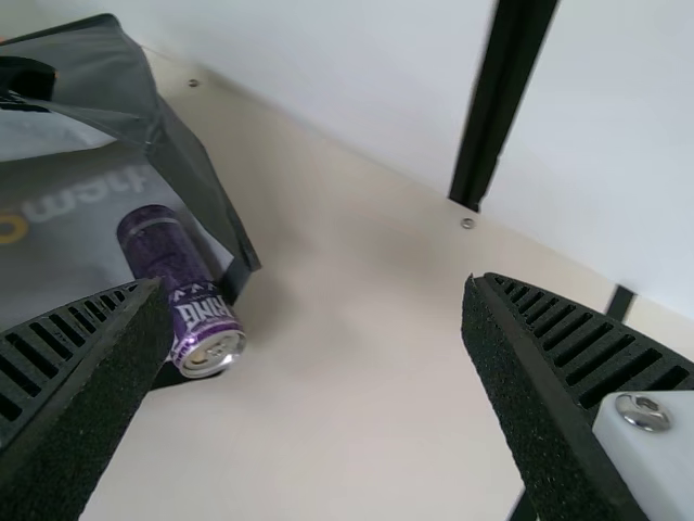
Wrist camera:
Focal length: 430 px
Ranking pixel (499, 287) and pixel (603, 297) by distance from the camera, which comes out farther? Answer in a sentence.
Comparing how far pixel (499, 287) and pixel (603, 297) are from the camera, the farther is pixel (603, 297).

